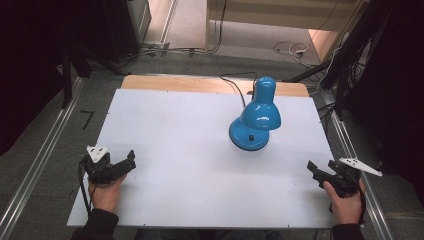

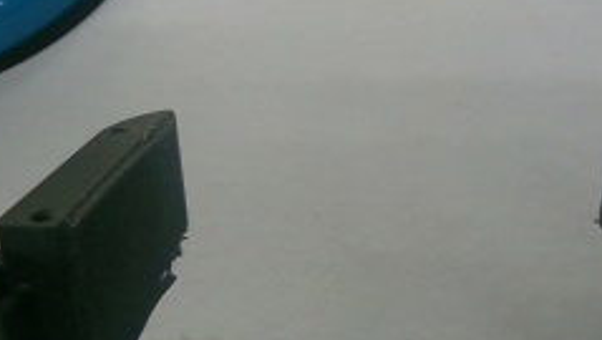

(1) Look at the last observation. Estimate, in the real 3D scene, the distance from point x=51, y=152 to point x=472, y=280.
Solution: 139 millimetres.
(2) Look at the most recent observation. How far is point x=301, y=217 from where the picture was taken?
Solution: 153 millimetres.
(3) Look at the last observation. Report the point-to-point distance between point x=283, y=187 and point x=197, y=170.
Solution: 29 millimetres.
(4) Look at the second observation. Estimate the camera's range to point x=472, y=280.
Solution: 132 millimetres.
